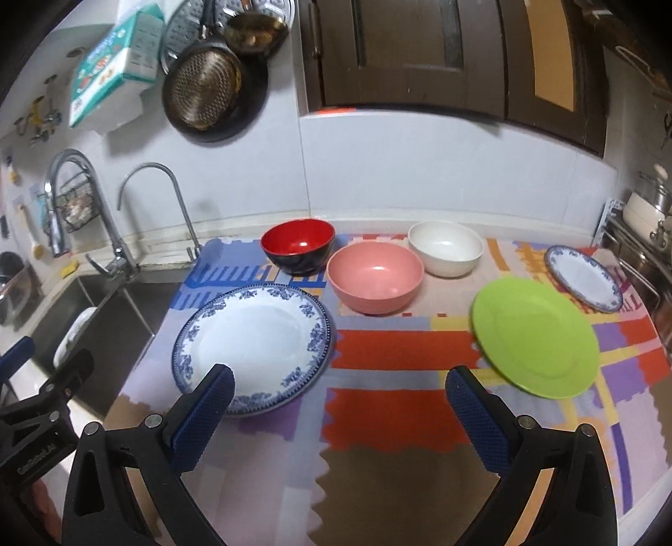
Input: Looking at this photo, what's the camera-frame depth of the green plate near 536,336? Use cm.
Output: 26.8 centimetres
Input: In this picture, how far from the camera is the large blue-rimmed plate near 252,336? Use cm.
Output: 31.3 centimetres
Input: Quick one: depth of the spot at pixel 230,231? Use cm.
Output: 49.3 centimetres
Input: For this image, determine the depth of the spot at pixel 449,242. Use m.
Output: 0.412 metres
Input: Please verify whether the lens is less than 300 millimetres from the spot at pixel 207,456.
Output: yes
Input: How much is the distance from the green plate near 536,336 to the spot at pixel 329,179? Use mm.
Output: 412 millimetres
